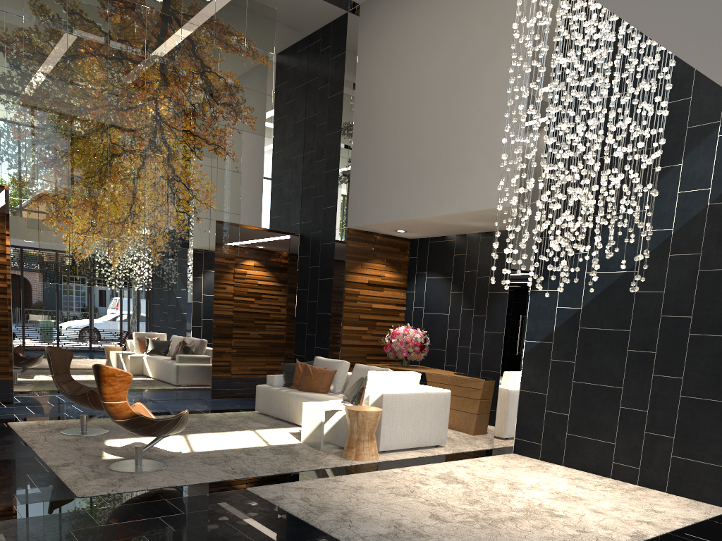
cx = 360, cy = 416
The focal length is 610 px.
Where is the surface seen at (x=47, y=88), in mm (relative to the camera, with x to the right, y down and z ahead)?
(-3611, -3783, 7005)

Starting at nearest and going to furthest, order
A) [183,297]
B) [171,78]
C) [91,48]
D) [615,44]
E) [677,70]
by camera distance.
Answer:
[677,70] < [615,44] < [91,48] < [171,78] < [183,297]

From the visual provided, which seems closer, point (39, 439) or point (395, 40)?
point (39, 439)

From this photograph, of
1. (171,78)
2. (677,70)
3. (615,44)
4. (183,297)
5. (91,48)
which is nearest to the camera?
(677,70)

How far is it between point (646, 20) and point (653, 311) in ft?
11.2

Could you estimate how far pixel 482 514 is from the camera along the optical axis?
463cm

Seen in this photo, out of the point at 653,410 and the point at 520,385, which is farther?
the point at 520,385

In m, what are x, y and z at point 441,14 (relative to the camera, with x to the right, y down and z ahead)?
(1.00, -5.03, 7.60)

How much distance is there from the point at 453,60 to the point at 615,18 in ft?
10.3

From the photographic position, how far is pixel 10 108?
6817mm

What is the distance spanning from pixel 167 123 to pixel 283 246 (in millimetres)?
4690

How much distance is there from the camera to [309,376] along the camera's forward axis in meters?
8.10

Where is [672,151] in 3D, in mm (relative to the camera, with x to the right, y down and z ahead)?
(2807, -2383, 5470)

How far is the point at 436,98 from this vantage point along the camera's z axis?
7722mm

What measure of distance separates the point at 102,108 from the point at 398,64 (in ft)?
12.8

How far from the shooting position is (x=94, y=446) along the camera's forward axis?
6028mm

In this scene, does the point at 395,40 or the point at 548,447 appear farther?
the point at 395,40

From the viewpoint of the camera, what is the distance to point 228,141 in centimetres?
840

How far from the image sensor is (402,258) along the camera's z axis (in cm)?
1006

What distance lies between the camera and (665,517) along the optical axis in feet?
16.0

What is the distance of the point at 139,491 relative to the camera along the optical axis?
15.4ft

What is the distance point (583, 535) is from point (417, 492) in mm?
1377

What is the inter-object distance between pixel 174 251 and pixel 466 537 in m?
6.04
